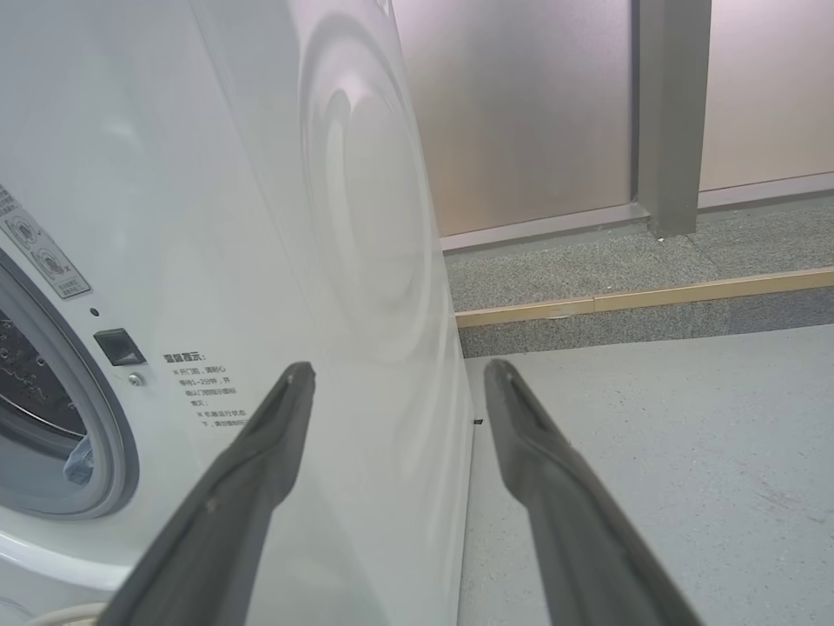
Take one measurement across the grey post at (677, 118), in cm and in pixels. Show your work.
Real size ≈ 13.7 cm
Edge pixels: (636, 118), (704, 118)
Apparent size = 704 − 636 = 68 px
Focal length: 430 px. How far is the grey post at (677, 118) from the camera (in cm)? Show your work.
Distance from the camera = focal length × real size ÷ apparent size = 430 × 13.7 ÷ 68 = 86.6 cm
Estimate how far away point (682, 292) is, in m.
0.801
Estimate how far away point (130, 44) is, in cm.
14.4
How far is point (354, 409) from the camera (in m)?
0.282
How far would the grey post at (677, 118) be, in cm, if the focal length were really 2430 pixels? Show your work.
Distance from the camera = focal length × real size ÷ apparent size = 2430 × 13.7 ÷ 68 = 489.6 cm
